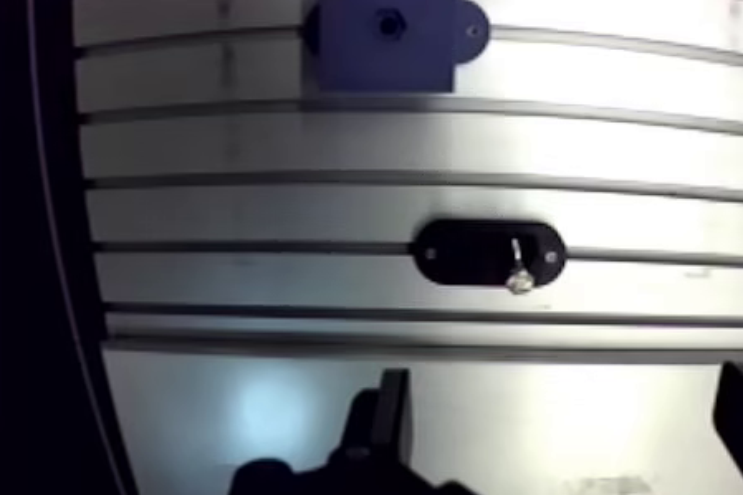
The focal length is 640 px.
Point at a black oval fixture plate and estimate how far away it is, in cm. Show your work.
Position in the image: (460, 250)
Endpoints: (411, 254), (566, 254)
Span in pixels = 566 - 411 = 155 px
Real span ≈ 10.6 cm
Depth = focal length × real span / span in pixels = 640 × 10.6 / 155 = 43.8 cm
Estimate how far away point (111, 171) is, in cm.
40.9
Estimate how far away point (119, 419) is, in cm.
47.5
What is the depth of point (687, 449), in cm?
49.8
